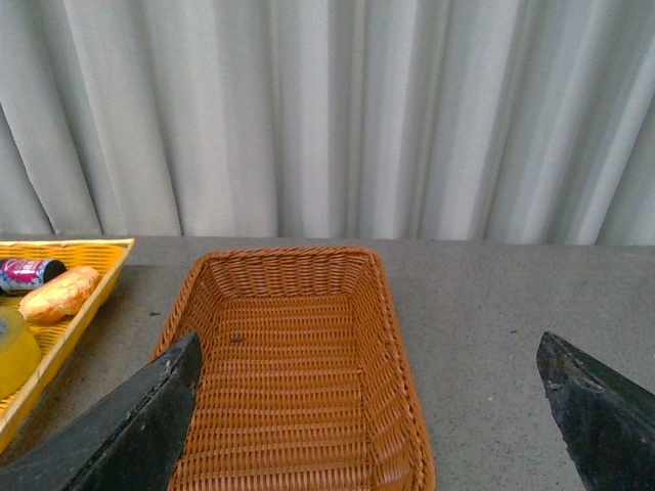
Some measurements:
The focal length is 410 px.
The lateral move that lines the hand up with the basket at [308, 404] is 2.8 cm left.
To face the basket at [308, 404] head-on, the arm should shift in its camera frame down.
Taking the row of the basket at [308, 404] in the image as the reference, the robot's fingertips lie above it.
